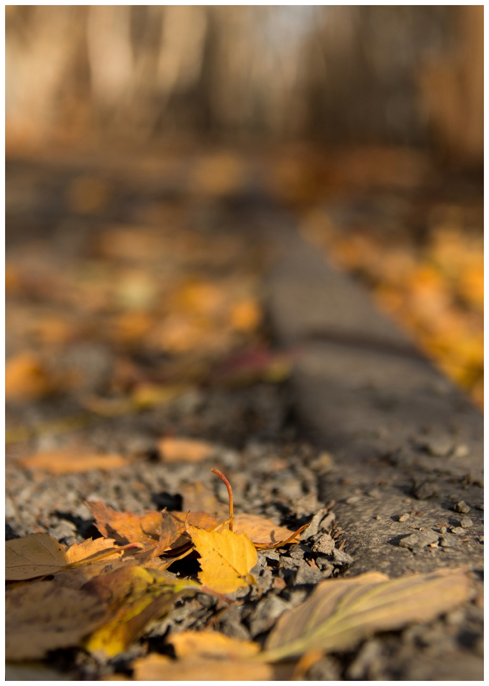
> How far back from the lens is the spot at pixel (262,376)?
40.4 cm.
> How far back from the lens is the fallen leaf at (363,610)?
23.3 cm.
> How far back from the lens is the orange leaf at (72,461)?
33.8 cm.
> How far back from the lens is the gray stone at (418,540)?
25.9 cm.
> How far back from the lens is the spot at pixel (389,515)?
27.4 cm.
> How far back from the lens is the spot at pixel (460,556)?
25.1 cm.
